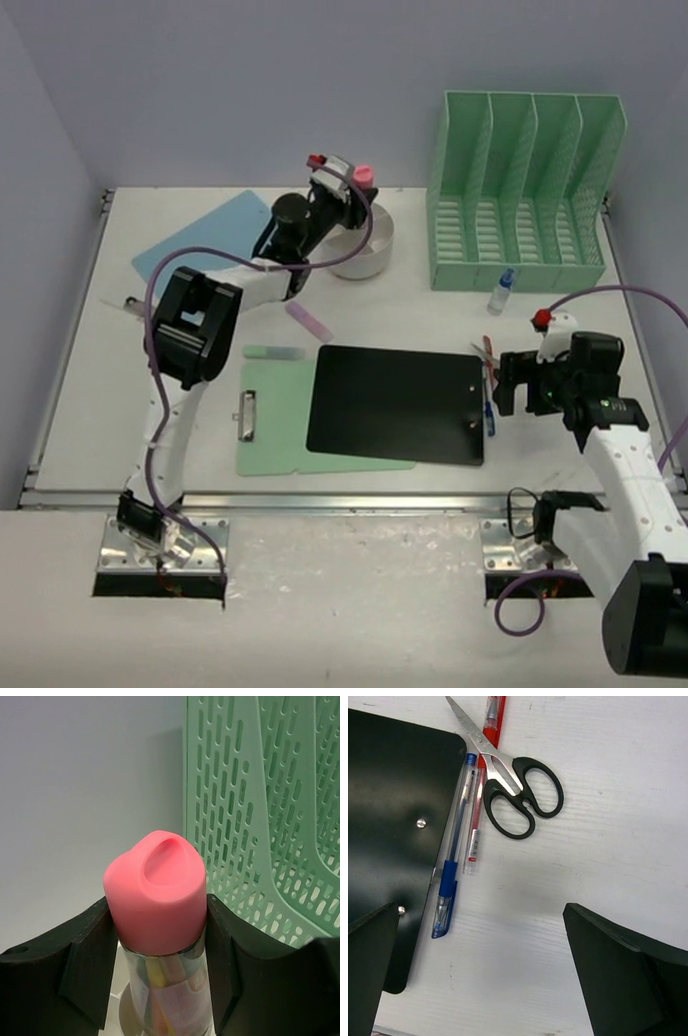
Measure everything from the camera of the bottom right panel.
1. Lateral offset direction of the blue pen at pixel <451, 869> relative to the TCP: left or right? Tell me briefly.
My answer: left.
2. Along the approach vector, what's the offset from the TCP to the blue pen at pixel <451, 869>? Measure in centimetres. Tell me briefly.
It's 6.4 cm.
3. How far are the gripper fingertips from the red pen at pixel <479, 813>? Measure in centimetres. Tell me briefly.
9.4 cm from the fingertips.
